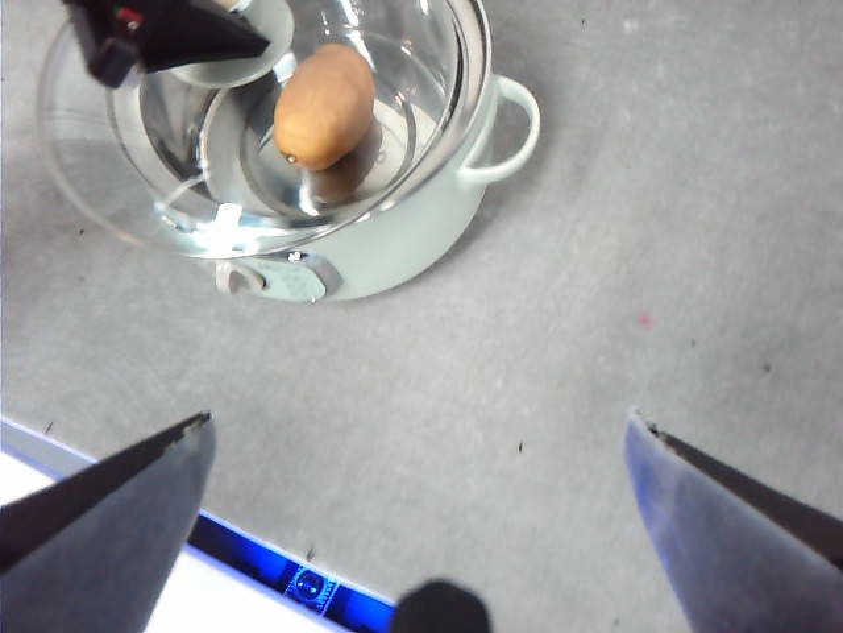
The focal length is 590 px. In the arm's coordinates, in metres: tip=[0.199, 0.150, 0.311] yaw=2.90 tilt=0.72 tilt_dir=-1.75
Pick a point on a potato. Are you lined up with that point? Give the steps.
Potato: at (323, 106)
Spot straight below the gripper: (449, 497)
Offset right in the image ≈ -0.080 m
Offset up in the image ≈ 0.237 m
Image right, in the arm's axes = (cos(yaw), sin(yaw)) = (cos(2.90), sin(2.90)) = (-0.971, 0.239)
Image up, in the arm's axes = (-sin(yaw), cos(yaw)) = (-0.239, -0.971)
Move = offset right · image right + offset up · image up = -0.080 · (-0.971, 0.239) + 0.237 · (-0.239, -0.971) = (0.021, -0.249) m
Goal = tip + move = (0.199, 0.150) + (0.021, -0.249) = (0.220, -0.099) m
Length of the move = √(0.021² + (-0.249)²) = 0.250 m
Lined up (within 0.02 m)? 0.250 ≥ 0.02, so no
